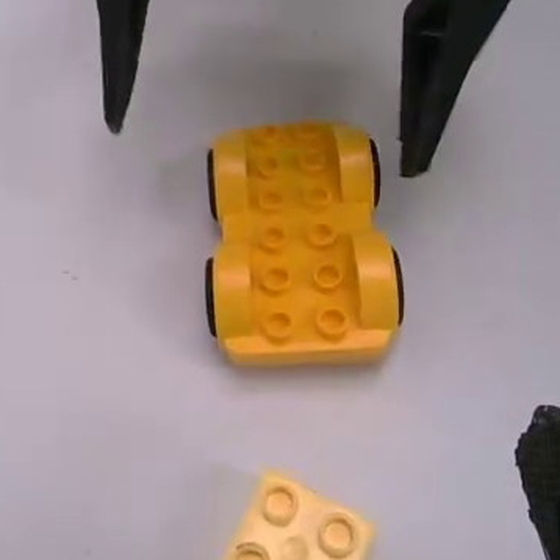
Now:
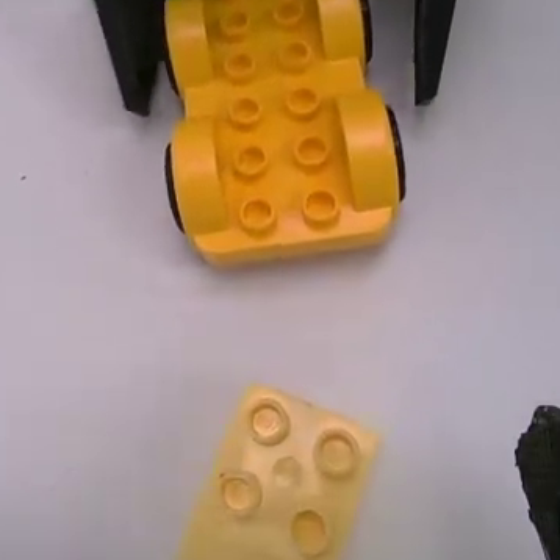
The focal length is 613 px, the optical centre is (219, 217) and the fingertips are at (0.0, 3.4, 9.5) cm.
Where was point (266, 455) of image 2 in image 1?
[276, 533]
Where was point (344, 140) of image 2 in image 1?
[356, 269]
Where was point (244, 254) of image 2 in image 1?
[266, 357]
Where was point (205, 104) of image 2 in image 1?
[241, 229]
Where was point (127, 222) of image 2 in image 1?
[161, 322]
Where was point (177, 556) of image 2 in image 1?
out of view
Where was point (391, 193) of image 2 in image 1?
[392, 316]
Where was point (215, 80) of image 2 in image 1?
[250, 210]
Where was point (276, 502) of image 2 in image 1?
out of view
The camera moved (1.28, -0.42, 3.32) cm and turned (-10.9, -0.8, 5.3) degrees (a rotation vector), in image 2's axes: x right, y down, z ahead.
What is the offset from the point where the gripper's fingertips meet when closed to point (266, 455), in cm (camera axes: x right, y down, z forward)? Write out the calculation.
Match in image 1: (276, 533)
Lens distortion: small
With the camera's turn undone = (276, 533) rotated by (10.9, 0.8, -5.3) degrees = (302, 391)
Parallax in y = 391 - 455 = -64 px
Pixels from centre = 391 - 217 = 174 px
Depth = (focal length * move down - pixels from centre * move ahead) / parallax = (613 * (-0.42) - 174 * 3.32) / (-64) = (-257.46 - 577.68) / (-64) = -835.14 / (-64) = 13.0 cm
Right of the camera = (x - centre x) * depth / focal length = (266 - 219) * 13.0 / 613 = 1.0 cm
Down from the camera = (y - centre y) * depth / focal length = (455 - 217) * 13.0 / 613 = 5.0 cm
Offset = (right, down, depth) - fingertips = (1.0, 5.0, 13.0) - (0.0, 3.4, 9.5) = (1.0, 1.6, 3.5) cm
Between the fingers? no
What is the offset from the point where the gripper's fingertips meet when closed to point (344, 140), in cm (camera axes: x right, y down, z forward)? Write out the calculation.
Match in image 1: (356, 269)
Lens distortion: small
With the camera's turn undone = (356, 269) rotated by (10.9, 0.8, -5.3) degrees = (364, 139)
Parallax in x = 364 - 344 = 20 px
Pixels from centre = 364 - 219 = 145 px
Depth = (focal length * move right - pixels from centre * move ahead) / parallax = (613 * 1.28 - 145 * 3.32) / 20 = (784.64 - 481.4) / 20 = 303.24 / 20 = 15.2 cm
Right of the camera = (x - centre x) * depth / focal length = (344 - 219) * 15.2 / 613 = 3.1 cm
Down from the camera = (y - centre y) * depth / focal length = (140 - 217) * 15.2 / 613 = -1.9 cm
Offset = (right, down, depth) - fingertips = (3.1, -1.9, 15.2) - (0.0, 3.4, 9.5) = (3.1, -5.3, 5.7) cm
Between the fingers? no
